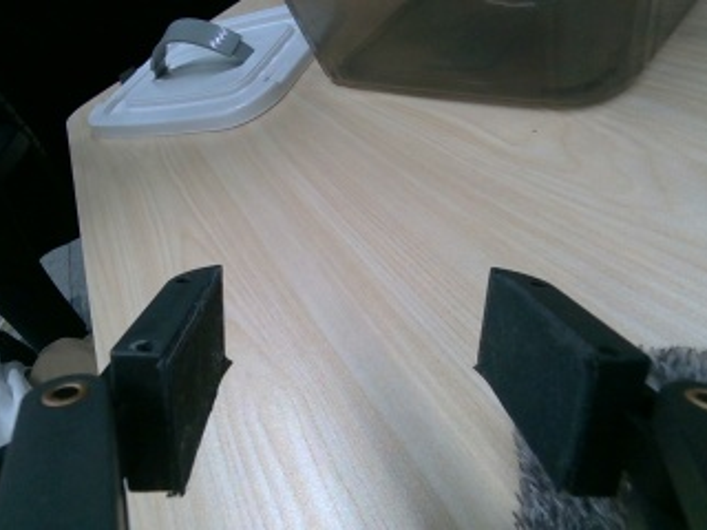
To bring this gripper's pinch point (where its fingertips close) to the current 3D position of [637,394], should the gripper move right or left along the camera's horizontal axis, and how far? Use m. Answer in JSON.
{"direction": "right", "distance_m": 0.042}

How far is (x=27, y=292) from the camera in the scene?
1.510 feet

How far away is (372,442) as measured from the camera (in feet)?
0.533

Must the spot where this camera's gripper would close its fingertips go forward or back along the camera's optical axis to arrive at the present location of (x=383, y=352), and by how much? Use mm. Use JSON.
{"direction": "forward", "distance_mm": 71}

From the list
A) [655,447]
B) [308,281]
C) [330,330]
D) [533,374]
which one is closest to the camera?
[655,447]

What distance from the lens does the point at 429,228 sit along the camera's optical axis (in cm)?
21.7

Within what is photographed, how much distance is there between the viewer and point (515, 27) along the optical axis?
8.52 inches

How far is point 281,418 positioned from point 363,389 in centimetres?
3.3

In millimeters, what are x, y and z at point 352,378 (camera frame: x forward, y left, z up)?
(181, 1, -43)

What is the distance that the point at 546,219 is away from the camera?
0.651ft

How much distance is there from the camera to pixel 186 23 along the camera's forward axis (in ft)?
1.279

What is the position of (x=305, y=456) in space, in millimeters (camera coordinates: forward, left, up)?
(167, 17, -67)

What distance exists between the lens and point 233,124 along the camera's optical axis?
1.147 ft

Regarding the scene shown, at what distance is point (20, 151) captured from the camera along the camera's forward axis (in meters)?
0.384

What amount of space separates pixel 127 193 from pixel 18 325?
10.48 inches

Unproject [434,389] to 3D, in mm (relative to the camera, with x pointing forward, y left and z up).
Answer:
(168, -27, -43)

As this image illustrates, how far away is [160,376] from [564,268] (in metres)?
0.156

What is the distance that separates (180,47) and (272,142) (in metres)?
0.249

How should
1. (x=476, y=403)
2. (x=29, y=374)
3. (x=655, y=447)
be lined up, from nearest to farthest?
(x=655, y=447)
(x=476, y=403)
(x=29, y=374)

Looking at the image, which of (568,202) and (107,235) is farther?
(107,235)

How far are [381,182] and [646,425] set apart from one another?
7.60 inches

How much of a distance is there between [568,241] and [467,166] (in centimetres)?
6.6

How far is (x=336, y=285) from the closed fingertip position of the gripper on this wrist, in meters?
0.101

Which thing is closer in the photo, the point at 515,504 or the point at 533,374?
the point at 533,374

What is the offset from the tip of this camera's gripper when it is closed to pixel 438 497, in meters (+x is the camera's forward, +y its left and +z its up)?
(0.033, -0.027, -0.063)

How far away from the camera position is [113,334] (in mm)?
245

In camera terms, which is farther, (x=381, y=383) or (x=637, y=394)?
(x=381, y=383)
